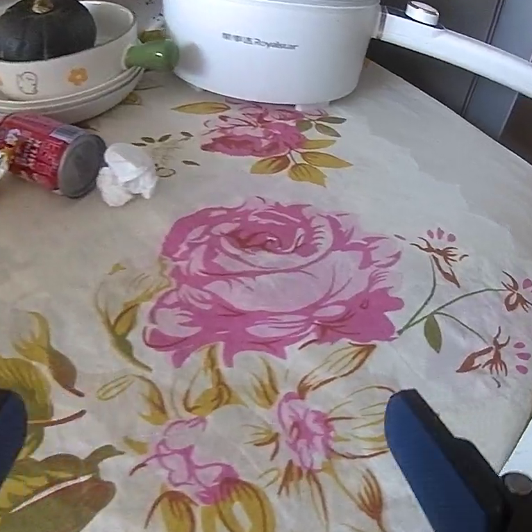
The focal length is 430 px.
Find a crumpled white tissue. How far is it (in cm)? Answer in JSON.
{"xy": [126, 174], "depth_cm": 27.2}
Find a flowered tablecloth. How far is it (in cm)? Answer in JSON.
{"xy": [223, 268], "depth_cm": 26.6}
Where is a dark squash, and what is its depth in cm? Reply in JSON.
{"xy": [42, 27], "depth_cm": 30.2}
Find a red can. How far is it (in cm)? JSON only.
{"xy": [48, 153], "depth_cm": 27.3}
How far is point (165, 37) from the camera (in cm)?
38.6
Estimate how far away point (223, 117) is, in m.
0.376
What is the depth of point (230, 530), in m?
0.172
